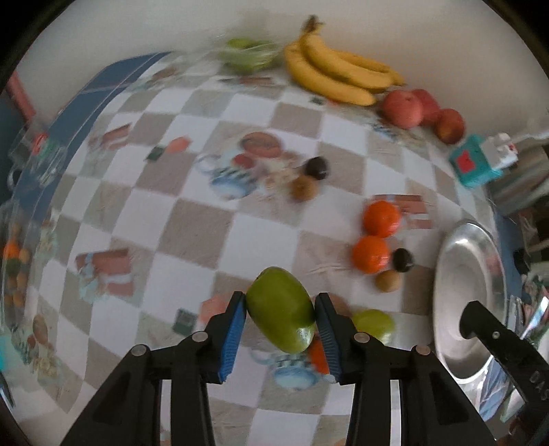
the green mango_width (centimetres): 4
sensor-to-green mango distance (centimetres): 11
